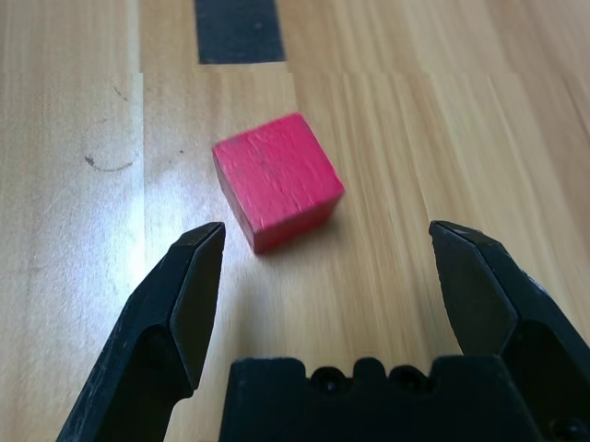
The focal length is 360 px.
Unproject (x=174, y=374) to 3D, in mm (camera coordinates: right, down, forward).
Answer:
(-28, 37, 87)

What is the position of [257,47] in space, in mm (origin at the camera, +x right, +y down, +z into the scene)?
(-18, -99, 206)

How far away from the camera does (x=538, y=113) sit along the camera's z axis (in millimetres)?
211

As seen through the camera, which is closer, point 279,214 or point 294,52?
point 279,214

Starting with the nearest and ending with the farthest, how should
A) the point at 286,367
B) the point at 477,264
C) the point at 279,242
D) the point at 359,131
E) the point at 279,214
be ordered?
the point at 286,367
the point at 477,264
the point at 279,214
the point at 279,242
the point at 359,131

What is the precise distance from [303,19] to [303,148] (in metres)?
0.12

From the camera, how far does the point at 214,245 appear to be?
0.12 metres

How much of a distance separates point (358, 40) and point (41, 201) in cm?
19.0

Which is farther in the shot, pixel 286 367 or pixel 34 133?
pixel 34 133

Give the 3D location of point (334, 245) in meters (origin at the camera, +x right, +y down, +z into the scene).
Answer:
(0.021, 0.011, 0.173)

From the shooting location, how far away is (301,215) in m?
0.14

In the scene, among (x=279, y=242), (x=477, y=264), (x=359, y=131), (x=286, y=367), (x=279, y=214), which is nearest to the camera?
(x=286, y=367)

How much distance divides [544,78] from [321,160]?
17.6 cm

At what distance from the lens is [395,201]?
0.602 feet

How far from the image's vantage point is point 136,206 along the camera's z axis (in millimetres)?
170

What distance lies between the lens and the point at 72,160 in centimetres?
17.4

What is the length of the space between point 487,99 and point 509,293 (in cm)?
16.8

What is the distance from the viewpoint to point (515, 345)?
7.9cm

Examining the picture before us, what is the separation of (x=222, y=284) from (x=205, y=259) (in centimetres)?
6.1

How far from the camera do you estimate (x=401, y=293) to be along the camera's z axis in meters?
0.17

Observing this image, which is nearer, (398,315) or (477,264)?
(477,264)

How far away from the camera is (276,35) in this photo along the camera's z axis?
21.0 cm

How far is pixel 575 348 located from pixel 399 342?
0.10 metres
